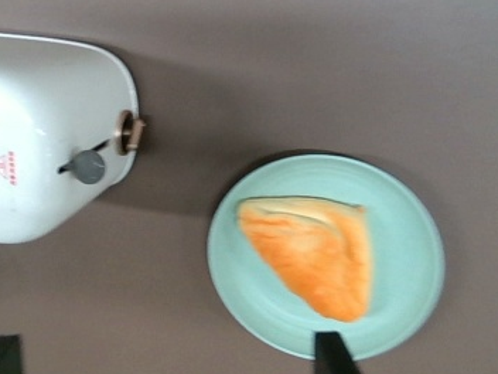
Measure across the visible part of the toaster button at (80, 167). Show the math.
Physical size ≈ 3.1 cm
Edges: (60, 167), (105, 167)
Size in the image = 105 - 60 = 45 px
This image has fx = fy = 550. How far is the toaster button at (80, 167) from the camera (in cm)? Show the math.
Depth = focal length * physical size / size in the image = 550 * 3.1 / 45 = 37.9 cm
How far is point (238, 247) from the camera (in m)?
0.508
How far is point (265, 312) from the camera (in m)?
0.516
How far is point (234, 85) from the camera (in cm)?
47.5
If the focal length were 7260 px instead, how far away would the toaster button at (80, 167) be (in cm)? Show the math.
Depth = focal length * physical size / size in the image = 7260 * 3.1 / 45 = 500.1 cm
